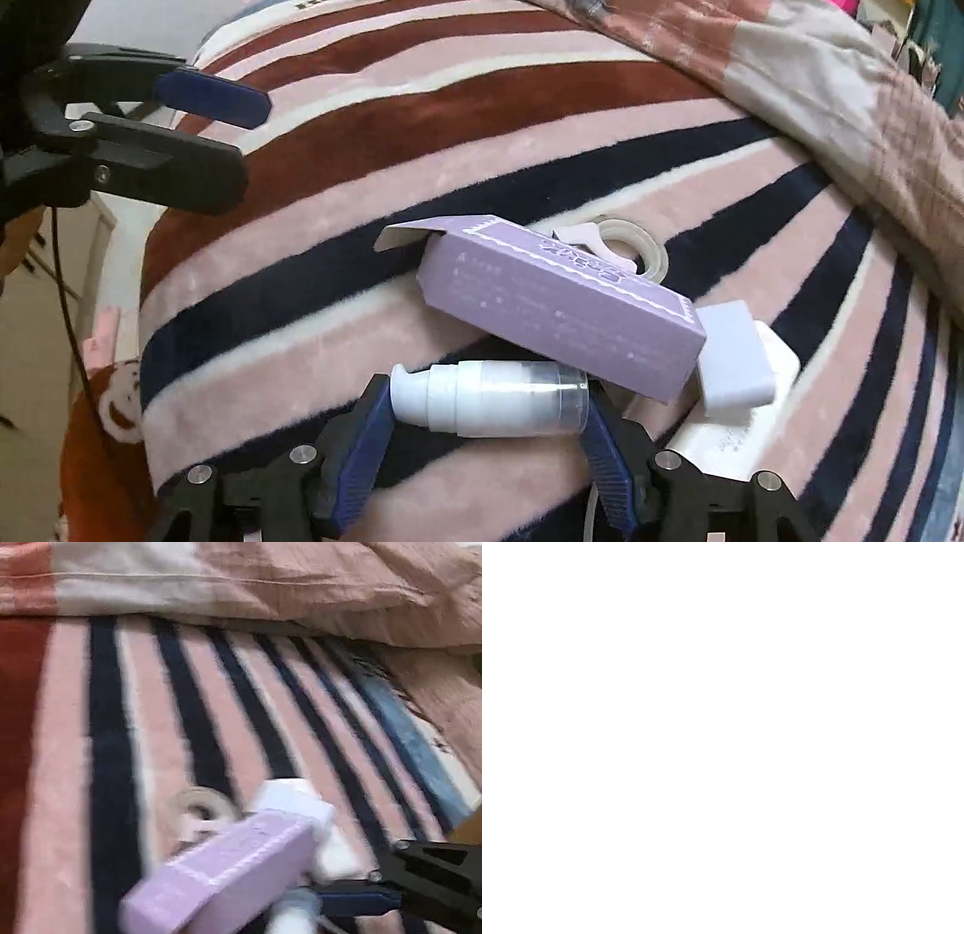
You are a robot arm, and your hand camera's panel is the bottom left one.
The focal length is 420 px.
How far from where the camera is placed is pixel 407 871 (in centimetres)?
20.5

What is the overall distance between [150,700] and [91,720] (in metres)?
0.06

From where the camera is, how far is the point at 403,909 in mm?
196

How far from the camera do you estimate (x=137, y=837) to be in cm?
22.1

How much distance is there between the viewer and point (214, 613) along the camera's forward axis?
18.75 inches

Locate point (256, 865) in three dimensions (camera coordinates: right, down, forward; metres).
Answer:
(0.008, 0.060, 0.194)

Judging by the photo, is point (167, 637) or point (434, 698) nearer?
point (167, 637)

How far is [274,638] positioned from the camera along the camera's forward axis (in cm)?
59.4

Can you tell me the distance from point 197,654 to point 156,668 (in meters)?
0.07

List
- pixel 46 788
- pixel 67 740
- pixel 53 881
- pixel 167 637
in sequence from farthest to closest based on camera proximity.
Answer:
pixel 167 637 > pixel 67 740 > pixel 46 788 > pixel 53 881

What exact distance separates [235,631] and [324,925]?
0.41 metres

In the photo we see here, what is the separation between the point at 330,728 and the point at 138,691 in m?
0.20

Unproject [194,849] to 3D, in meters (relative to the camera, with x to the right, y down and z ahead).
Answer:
(-0.023, 0.055, 0.204)

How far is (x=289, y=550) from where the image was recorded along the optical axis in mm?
498

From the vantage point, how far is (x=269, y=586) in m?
0.48

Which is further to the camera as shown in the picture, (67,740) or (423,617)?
(423,617)

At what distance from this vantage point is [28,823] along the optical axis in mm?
195

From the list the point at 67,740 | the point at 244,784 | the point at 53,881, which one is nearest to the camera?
the point at 53,881

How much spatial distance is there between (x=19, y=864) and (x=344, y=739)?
0.34 metres

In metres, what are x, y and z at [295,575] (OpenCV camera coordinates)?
(0.072, -0.199, 0.484)

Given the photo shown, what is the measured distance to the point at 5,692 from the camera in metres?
0.27

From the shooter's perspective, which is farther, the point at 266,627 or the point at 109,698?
the point at 266,627

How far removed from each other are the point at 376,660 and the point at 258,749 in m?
0.45
